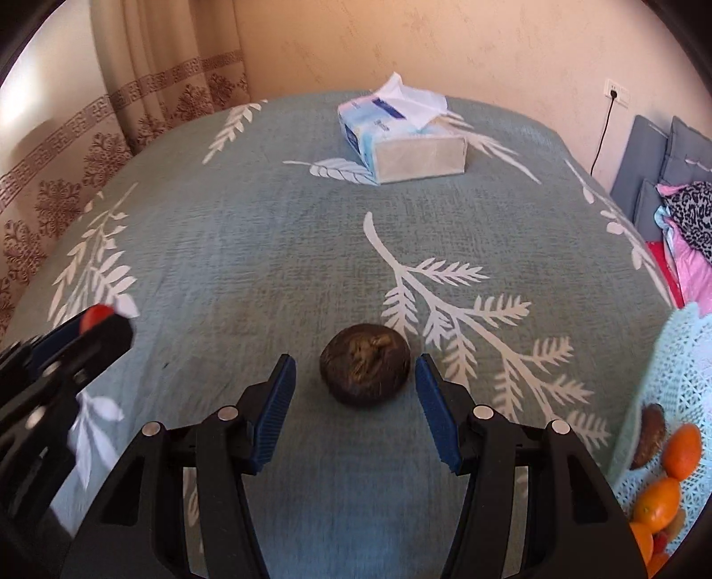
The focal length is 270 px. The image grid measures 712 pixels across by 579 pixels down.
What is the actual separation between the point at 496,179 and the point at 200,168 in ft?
1.117

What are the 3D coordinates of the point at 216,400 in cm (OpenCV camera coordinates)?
(-7.4, 5.8, 12.7)

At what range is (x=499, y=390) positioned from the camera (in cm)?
12.0

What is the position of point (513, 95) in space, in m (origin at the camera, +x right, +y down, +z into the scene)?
(0.604, -0.739, 0.694)

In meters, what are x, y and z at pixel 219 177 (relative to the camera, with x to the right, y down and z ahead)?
(-0.147, -0.126, 0.258)

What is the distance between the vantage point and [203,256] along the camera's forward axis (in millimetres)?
189

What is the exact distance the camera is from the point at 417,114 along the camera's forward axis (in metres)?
0.199

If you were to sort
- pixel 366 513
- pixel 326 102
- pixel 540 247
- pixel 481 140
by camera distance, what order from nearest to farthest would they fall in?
pixel 366 513 < pixel 540 247 < pixel 481 140 < pixel 326 102

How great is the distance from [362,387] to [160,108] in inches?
27.95

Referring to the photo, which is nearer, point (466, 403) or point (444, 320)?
point (466, 403)

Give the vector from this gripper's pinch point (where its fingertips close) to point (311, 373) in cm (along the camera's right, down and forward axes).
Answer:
(-2.2, 0.5, 0.6)

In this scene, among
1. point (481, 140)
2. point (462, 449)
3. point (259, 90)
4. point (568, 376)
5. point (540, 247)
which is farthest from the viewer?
point (259, 90)

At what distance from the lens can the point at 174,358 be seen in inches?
5.56

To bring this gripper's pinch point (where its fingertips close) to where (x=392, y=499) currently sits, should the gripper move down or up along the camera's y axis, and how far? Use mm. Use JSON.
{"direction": "down", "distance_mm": 56}

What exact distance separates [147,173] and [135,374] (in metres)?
0.342

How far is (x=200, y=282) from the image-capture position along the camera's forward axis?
0.573ft

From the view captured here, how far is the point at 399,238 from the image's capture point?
0.183 metres

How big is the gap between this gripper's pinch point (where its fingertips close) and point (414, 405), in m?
0.035

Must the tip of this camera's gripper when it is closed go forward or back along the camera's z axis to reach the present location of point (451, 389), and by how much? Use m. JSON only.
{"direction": "back", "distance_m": 0.040}

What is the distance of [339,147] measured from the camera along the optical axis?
274mm

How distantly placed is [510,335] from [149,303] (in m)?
0.248

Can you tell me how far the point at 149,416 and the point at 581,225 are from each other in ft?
1.220

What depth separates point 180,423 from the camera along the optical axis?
117 mm

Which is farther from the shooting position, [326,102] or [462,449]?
[326,102]

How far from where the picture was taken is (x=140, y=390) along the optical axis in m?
0.127

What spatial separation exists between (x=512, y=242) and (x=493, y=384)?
112 millimetres

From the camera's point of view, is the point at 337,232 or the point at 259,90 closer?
the point at 337,232
